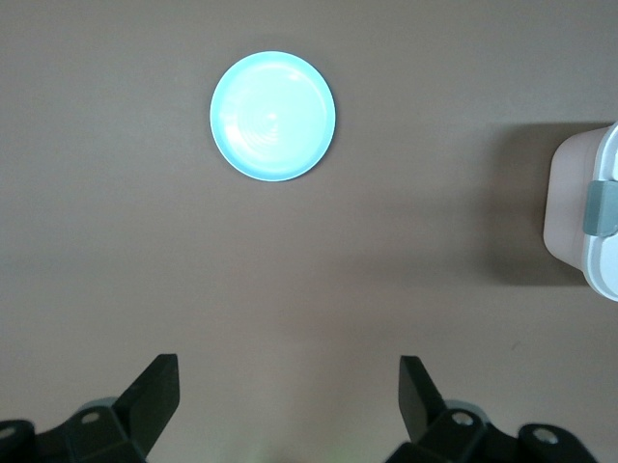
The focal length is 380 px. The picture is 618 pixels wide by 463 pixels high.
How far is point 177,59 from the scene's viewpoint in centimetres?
55.5

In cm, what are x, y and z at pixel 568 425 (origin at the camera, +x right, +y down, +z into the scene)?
(45.6, 33.9, 66.1)

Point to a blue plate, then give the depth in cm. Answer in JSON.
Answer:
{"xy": [272, 116], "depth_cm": 56.4}

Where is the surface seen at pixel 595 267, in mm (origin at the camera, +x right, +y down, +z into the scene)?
(345, 39, 451)

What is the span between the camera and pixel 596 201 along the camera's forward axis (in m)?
0.435

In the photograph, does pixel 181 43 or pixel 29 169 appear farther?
pixel 29 169

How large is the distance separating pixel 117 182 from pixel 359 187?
1.259ft

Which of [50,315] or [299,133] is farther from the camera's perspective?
[50,315]

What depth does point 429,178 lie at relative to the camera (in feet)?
1.914

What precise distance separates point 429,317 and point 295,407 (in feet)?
0.926

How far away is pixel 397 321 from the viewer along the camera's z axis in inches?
24.71

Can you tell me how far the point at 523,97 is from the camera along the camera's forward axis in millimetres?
559

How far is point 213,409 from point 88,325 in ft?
0.859

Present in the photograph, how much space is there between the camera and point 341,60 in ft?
1.813

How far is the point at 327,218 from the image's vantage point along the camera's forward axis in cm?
59.7

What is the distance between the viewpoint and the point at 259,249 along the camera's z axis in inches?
23.93

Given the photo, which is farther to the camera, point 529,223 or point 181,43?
point 529,223

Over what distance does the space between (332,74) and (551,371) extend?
618mm
